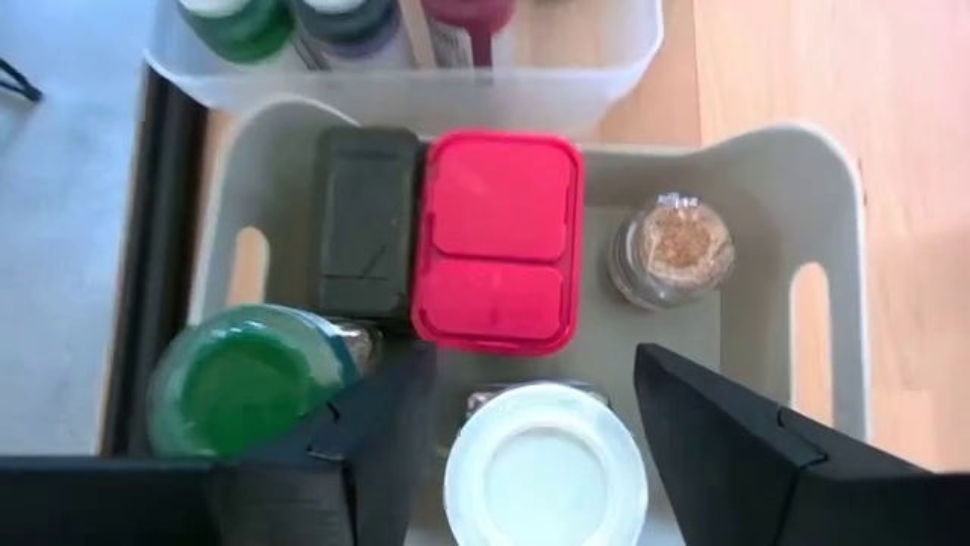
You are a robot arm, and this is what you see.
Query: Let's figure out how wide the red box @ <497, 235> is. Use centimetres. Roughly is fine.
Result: Around 5 centimetres, I'd say.
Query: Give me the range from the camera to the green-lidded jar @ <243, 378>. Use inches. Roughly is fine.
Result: That's 4 inches.
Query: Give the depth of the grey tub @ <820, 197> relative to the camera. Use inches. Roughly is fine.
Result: 6 inches or so.
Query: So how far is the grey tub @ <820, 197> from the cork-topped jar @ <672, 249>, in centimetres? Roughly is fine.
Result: Close to 5 centimetres.
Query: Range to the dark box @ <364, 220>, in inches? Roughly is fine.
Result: Depth: 6 inches.
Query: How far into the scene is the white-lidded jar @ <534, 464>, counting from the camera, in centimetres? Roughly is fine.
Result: I'd say 11 centimetres.
